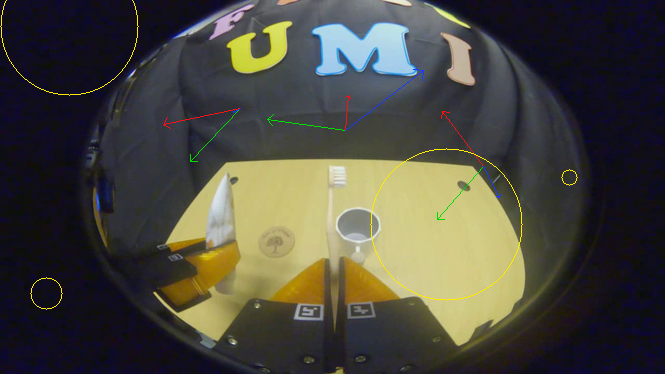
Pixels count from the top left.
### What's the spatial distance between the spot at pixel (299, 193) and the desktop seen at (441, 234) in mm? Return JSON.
{"answer_mm": 395}

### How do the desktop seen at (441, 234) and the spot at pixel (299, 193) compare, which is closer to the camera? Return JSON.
{"answer": "desktop seen at (441, 234)"}

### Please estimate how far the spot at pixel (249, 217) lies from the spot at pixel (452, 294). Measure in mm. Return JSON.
{"answer_mm": 526}

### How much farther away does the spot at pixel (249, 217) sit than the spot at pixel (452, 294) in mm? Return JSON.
{"answer_mm": 197}

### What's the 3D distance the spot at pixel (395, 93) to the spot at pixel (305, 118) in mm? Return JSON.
{"answer_mm": 345}

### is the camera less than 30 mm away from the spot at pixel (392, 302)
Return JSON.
{"answer": false}

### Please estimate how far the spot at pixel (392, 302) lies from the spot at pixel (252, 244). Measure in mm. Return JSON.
{"answer_mm": 357}

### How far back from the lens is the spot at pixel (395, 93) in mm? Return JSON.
{"answer_mm": 439}

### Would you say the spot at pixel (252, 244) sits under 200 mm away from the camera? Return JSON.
{"answer": false}

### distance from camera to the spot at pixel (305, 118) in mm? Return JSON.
{"answer_mm": 566}

